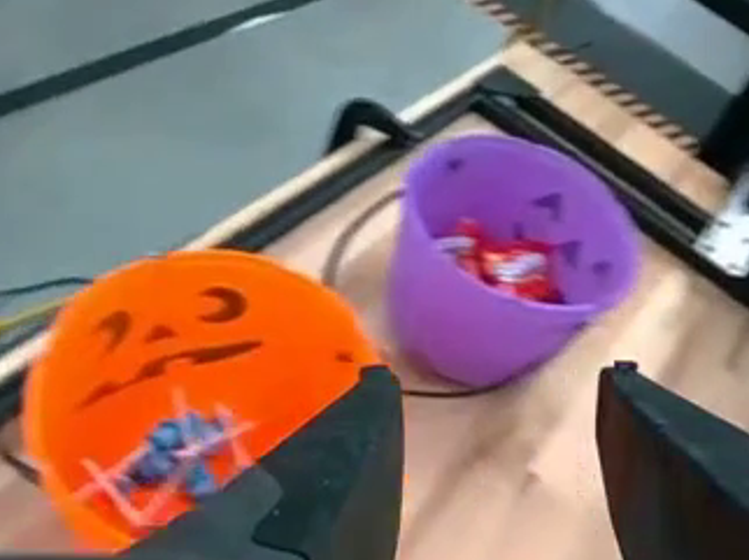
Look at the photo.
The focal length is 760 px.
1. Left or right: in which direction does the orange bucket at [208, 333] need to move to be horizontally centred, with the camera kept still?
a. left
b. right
b
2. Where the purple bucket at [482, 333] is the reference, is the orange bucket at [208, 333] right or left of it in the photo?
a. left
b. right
a
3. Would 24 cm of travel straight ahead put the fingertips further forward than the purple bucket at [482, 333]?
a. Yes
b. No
b
